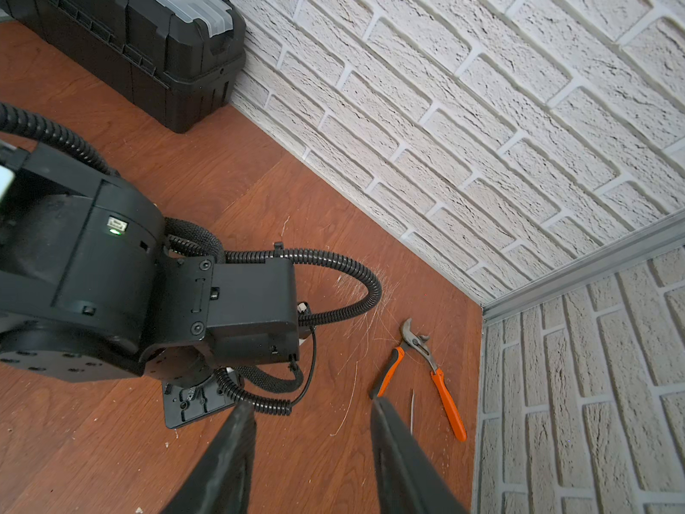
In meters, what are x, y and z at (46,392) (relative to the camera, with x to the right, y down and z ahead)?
(-0.319, 0.137, 0.284)

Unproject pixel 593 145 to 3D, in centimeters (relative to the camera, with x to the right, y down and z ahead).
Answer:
(40.1, -16.8, 50.0)

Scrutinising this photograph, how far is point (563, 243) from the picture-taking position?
61.5cm

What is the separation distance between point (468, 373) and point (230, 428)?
2.091ft

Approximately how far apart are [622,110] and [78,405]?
2.637ft

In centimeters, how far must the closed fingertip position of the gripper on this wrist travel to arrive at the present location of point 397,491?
3.2

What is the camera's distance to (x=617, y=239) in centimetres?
56.9

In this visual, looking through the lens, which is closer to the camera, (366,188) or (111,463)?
(111,463)

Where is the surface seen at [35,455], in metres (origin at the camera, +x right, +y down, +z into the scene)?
(-0.305, 0.184, 0.262)

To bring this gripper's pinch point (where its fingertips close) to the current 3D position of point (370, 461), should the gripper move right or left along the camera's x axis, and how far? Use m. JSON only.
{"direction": "right", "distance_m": 0.047}

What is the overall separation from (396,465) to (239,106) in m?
0.757

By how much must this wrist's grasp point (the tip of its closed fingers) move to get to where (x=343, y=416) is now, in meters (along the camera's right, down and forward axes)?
(0.008, 0.178, 0.352)

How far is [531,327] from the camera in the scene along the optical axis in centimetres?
64.8

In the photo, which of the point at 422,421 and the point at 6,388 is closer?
the point at 6,388

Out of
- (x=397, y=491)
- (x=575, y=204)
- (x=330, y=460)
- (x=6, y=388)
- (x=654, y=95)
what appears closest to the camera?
(x=397, y=491)

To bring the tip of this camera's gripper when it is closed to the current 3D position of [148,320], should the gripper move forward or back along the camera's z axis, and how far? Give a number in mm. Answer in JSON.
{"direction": "forward", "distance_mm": 46}

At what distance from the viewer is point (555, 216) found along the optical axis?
1.934ft

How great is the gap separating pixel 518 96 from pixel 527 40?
0.237 feet

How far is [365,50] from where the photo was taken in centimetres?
52.7

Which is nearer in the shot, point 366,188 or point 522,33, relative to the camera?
point 522,33

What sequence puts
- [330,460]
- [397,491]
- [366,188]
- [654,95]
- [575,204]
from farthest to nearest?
[366,188] > [575,204] > [654,95] > [330,460] > [397,491]

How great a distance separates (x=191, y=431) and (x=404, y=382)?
34.9 centimetres

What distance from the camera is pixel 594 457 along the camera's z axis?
1.312 feet

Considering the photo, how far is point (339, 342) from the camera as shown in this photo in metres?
0.498

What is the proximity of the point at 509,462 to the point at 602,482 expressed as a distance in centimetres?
12.4

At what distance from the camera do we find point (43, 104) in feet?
1.374

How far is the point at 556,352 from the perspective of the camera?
1.823ft
